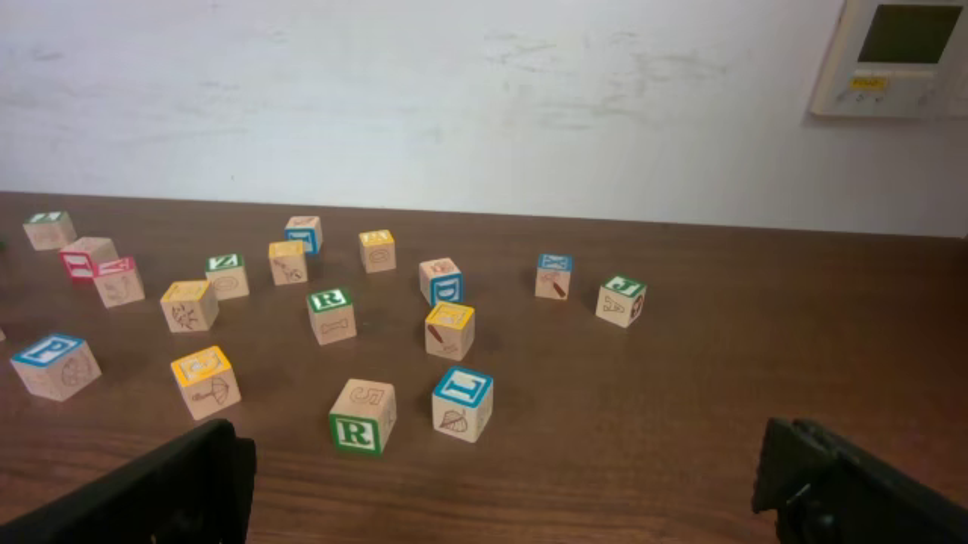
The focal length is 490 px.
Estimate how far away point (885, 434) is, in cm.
32.5
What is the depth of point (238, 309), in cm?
43.0
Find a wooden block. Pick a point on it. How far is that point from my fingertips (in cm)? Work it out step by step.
Where the fingertips would meet: at (478, 450), depth ≈ 9.5 cm
Wooden block: at (55, 364), depth ≈ 32.1 cm
Forward = object depth − fingertip depth = 32.1 − 9.5 = 22.6 cm
Right of the fingertips ≈ -28.0 cm
Down from the fingertips ≈ 2.8 cm
Straight-line distance = √(forward² + right² + down²) = √(22.6² + (-28.0)² + 2.8²) = 36.1 cm
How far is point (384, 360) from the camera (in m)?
0.376
